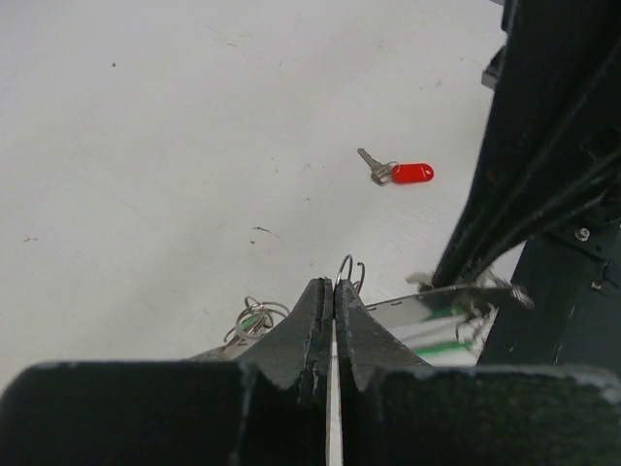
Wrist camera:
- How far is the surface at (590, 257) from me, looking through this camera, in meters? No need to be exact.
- ~0.40 m
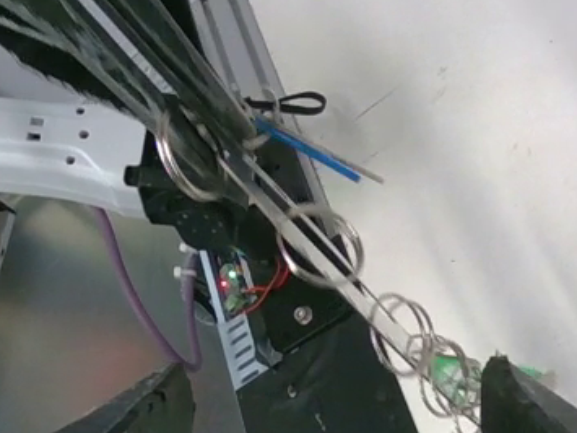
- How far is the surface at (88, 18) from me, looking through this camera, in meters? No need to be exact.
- ~0.17 m
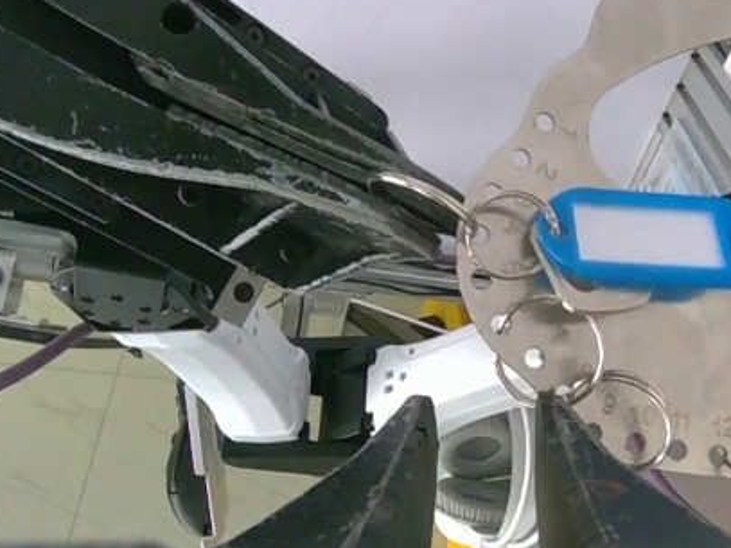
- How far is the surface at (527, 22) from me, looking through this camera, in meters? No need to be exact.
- ~0.63 m
